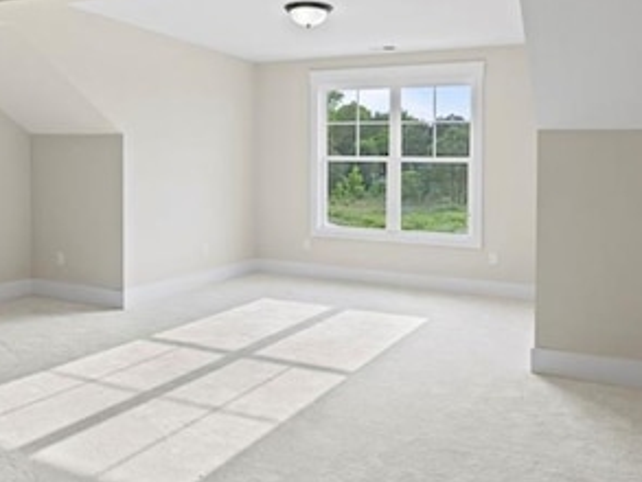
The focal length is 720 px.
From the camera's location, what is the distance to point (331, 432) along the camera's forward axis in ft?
11.7

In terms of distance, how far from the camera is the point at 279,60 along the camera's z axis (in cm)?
802

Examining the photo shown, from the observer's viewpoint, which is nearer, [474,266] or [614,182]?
[614,182]

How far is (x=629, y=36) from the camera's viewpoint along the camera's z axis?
3664mm

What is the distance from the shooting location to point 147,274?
6.67m

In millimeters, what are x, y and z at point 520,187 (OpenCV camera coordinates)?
(1945, -526, 7019)

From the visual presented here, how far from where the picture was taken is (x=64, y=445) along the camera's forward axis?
3333 millimetres

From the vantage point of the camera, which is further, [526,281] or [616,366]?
[526,281]

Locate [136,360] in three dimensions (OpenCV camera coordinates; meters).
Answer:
(-1.22, 0.79, 4.75)

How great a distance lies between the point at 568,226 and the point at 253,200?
4.58 meters

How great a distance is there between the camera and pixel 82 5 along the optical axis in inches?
215

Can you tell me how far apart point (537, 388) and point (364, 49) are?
13.5 feet

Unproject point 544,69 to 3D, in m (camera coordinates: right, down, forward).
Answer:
(1.25, -0.96, 4.01)

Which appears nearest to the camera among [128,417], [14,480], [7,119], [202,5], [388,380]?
[14,480]

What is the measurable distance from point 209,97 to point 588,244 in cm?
438

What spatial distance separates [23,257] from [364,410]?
4.34 m

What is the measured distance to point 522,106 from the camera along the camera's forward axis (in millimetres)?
6928

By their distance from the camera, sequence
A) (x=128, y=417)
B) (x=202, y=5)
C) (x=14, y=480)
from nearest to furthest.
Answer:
(x=14, y=480) → (x=128, y=417) → (x=202, y=5)

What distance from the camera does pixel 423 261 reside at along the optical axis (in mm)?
7557

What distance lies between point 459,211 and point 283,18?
2848mm

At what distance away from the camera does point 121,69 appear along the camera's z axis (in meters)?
6.15

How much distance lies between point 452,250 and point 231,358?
330cm

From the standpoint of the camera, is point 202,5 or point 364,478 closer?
point 364,478
